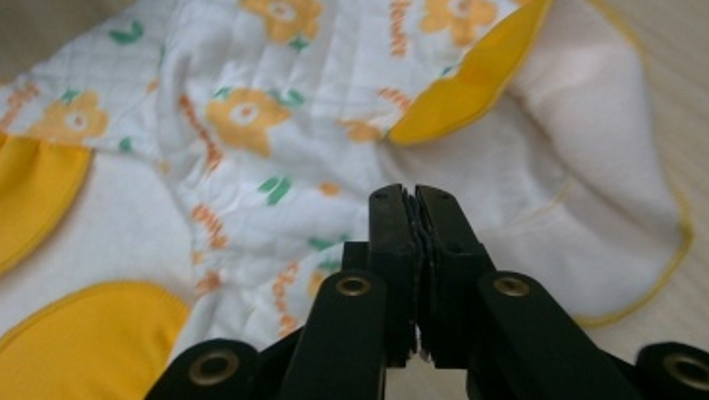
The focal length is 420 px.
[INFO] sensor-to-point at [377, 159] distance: 0.15 metres
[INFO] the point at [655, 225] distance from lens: 0.15 metres
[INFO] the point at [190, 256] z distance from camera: 0.16 metres
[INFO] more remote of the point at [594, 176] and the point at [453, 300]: The point at [594, 176]
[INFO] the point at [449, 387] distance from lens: 0.14 metres
